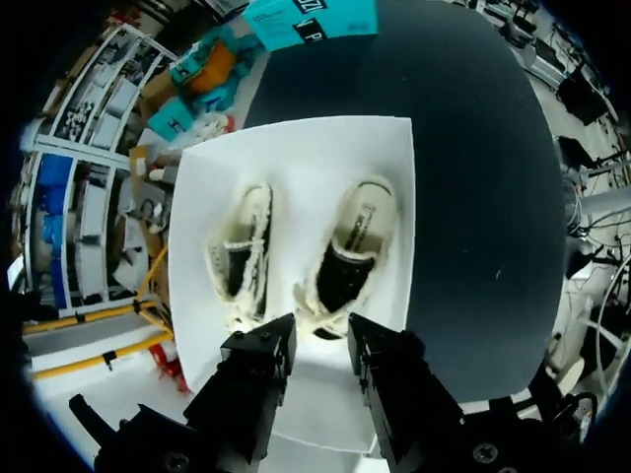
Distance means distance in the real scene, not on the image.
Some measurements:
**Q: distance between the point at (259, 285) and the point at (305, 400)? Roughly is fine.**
0.21 m

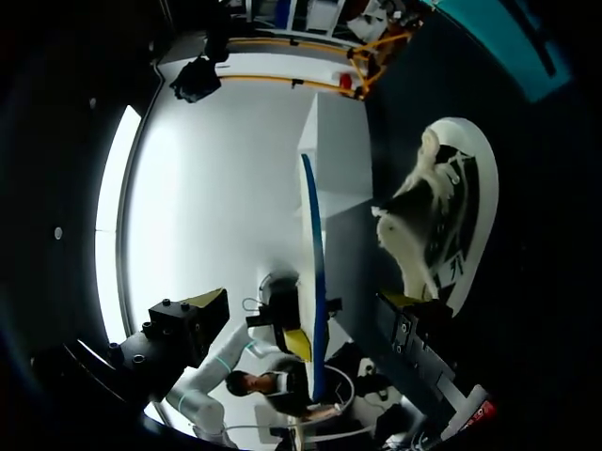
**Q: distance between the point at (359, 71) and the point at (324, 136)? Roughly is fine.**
1.77 m

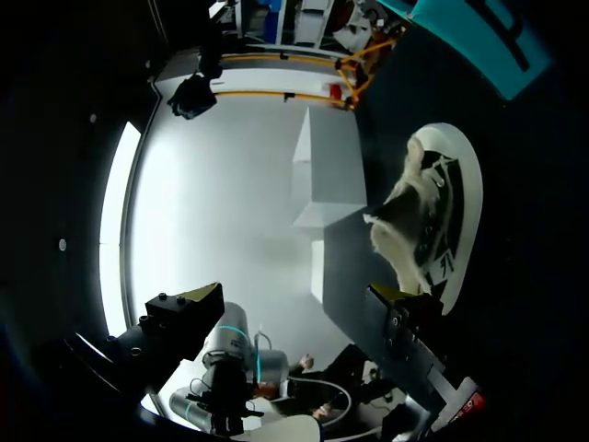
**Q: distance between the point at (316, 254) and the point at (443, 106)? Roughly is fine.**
1.41 m

